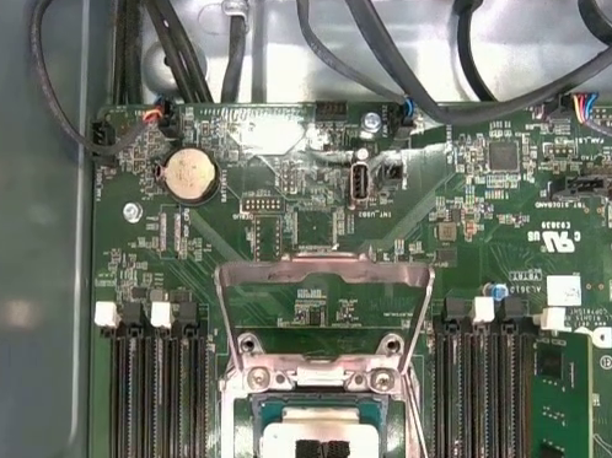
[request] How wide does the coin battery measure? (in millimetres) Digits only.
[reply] 22
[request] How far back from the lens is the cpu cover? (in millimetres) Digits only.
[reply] 187
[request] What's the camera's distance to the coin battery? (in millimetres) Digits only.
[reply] 187
